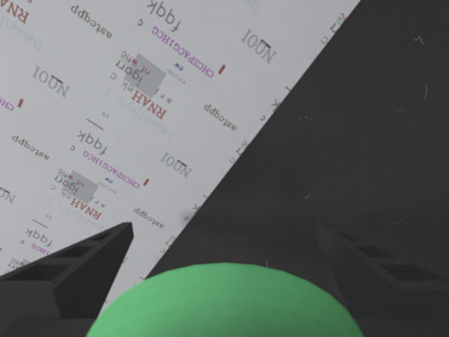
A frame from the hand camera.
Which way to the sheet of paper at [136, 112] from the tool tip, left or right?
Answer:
Left
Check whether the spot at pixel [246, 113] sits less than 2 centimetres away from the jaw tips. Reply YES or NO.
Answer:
NO
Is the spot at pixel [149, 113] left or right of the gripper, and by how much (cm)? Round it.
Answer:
4 centimetres left
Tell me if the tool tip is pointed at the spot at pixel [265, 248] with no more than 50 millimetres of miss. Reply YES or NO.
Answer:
YES
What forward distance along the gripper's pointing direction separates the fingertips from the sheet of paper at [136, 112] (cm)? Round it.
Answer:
2 centimetres
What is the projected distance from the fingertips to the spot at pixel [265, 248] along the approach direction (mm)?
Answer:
18 millimetres
